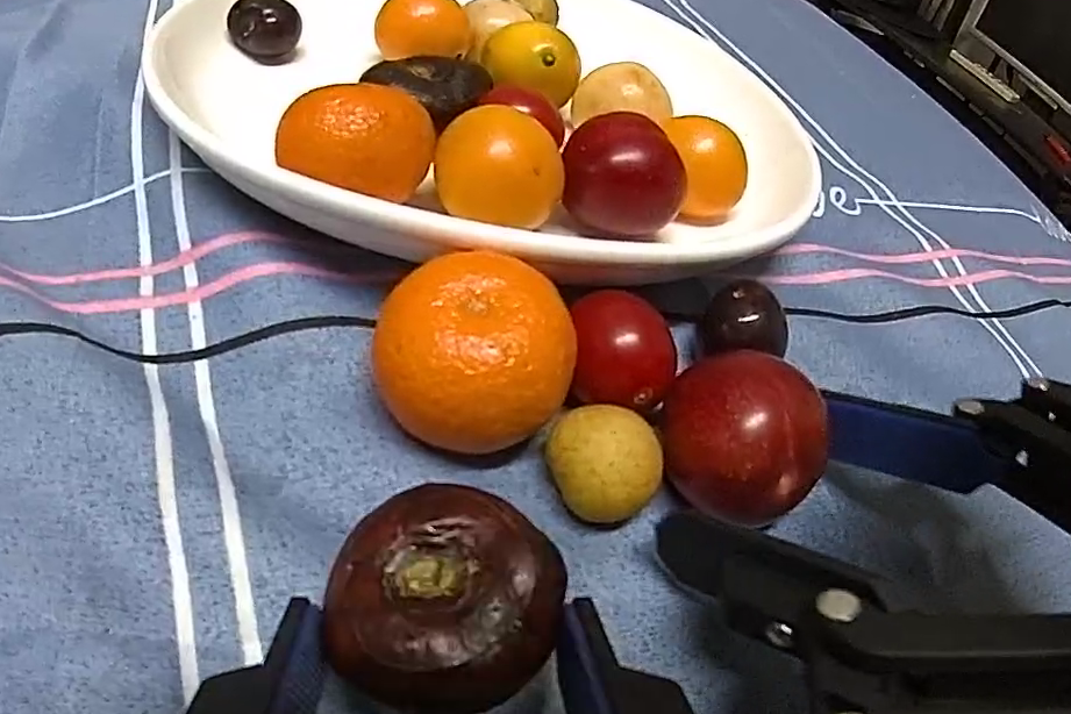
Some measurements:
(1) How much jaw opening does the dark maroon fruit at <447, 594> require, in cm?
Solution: Roughly 4 cm
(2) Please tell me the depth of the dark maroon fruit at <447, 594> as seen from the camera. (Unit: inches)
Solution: Roughly 4 in
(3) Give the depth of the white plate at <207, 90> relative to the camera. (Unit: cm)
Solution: Roughly 23 cm
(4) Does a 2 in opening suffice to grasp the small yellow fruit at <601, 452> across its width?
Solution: Yes
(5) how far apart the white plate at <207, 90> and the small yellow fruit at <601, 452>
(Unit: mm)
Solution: Roughly 190 mm
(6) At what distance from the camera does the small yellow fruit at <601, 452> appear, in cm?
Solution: Roughly 15 cm
